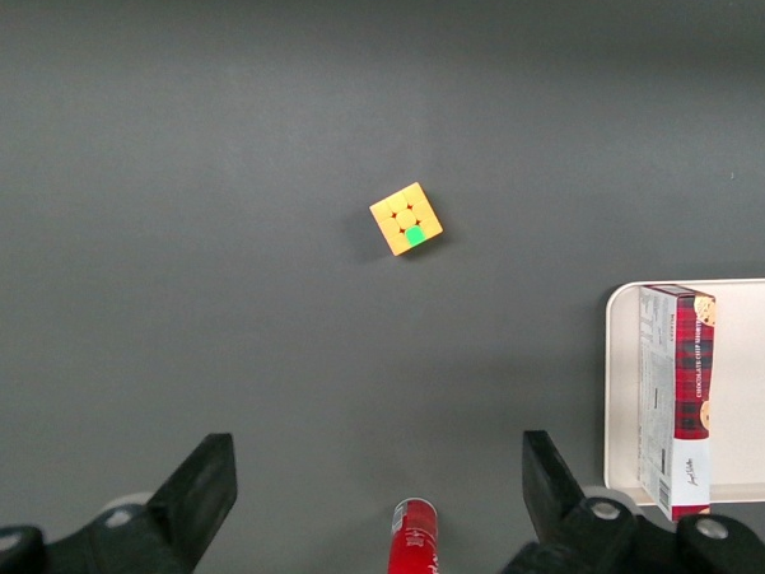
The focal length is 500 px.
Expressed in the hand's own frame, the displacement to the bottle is 0.018 metres to the right, 0.262 metres down and 0.281 metres forward.
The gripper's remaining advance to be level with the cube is 0.345 metres.
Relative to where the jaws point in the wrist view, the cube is 0.051 metres up.
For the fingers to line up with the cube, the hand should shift 0.010 metres to the right.
